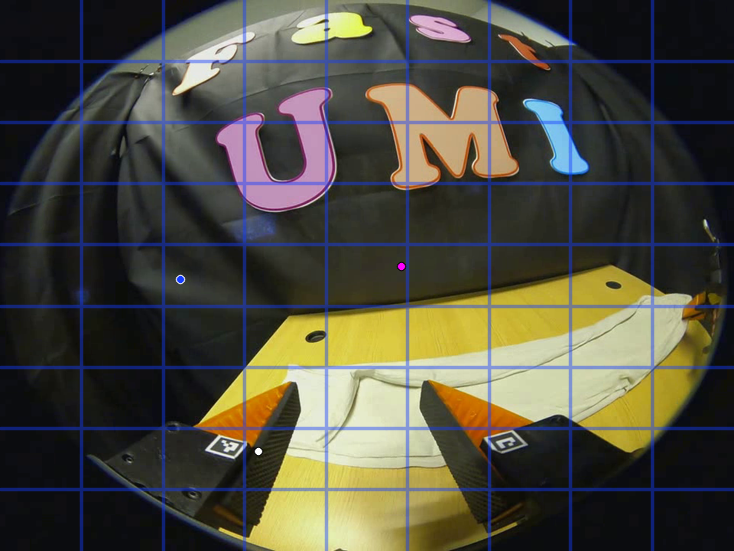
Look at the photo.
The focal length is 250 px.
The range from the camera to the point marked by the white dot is 6.4 cm.
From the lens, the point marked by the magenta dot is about 57.8 cm away.
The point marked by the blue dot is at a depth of 55.8 cm.
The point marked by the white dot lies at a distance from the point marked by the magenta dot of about 53.9 cm.
